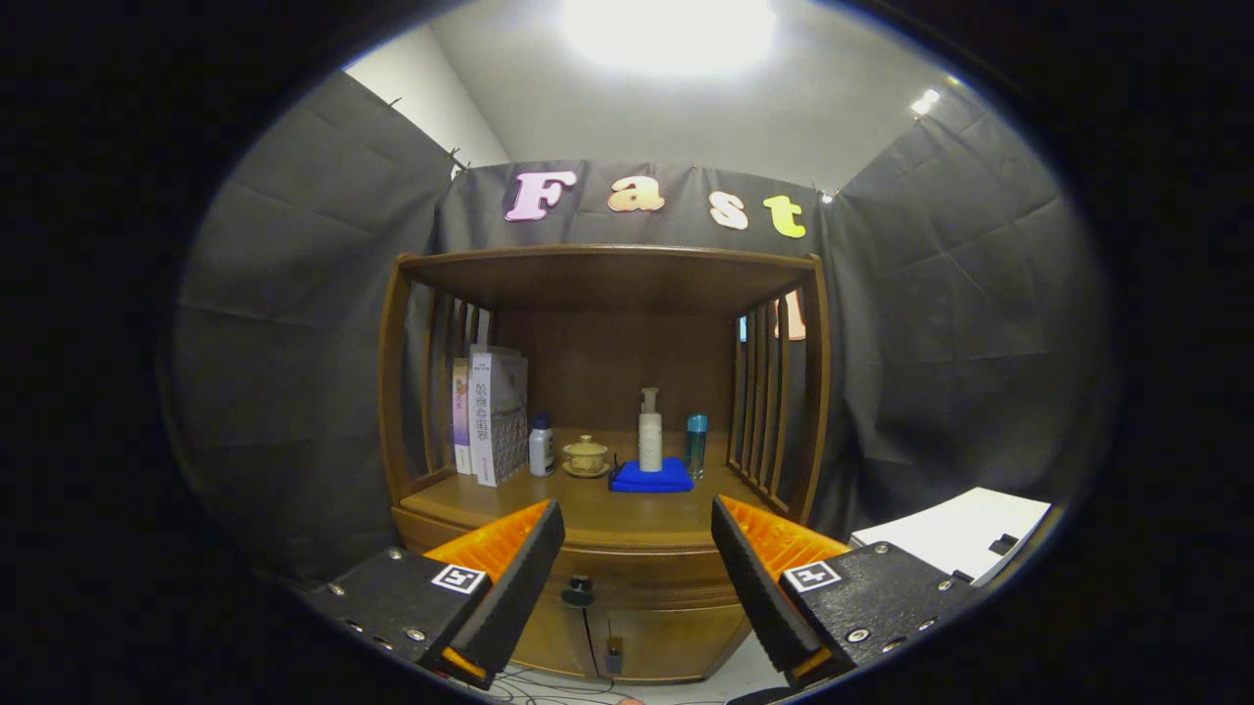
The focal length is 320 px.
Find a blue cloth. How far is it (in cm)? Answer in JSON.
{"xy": [668, 481], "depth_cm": 49.7}
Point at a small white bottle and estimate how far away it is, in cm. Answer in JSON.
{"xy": [542, 434], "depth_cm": 52.9}
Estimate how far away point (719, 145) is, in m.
1.724
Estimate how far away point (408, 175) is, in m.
0.793
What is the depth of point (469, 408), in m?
0.454
